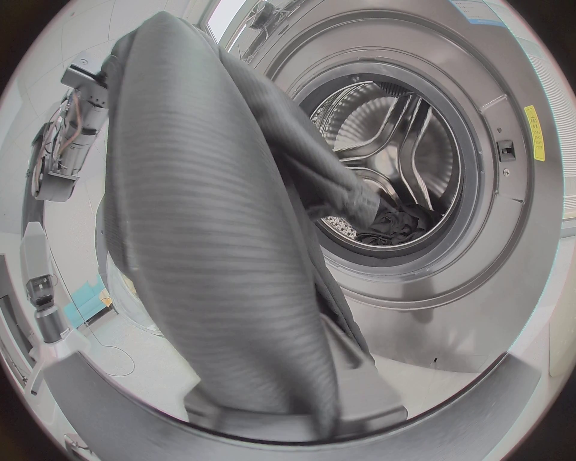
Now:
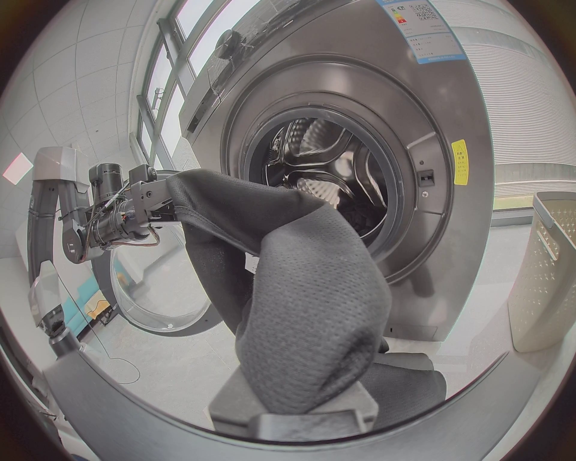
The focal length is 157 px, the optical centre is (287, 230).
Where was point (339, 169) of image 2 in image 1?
[380, 166]
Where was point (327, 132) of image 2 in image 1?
[368, 121]
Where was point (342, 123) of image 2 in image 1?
[402, 77]
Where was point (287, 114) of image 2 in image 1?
[332, 72]
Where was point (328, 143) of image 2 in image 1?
[369, 135]
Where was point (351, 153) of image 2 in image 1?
[395, 146]
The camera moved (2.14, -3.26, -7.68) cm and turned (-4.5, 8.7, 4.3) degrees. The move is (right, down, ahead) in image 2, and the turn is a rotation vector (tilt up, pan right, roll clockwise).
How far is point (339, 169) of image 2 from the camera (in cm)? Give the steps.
Same point in image 1: (380, 166)
Lens distortion: too large to triangulate
Depth: about 47.6 cm
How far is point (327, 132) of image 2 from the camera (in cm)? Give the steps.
Same point in image 1: (368, 121)
Lens distortion: too large to triangulate
Depth: about 44.1 cm
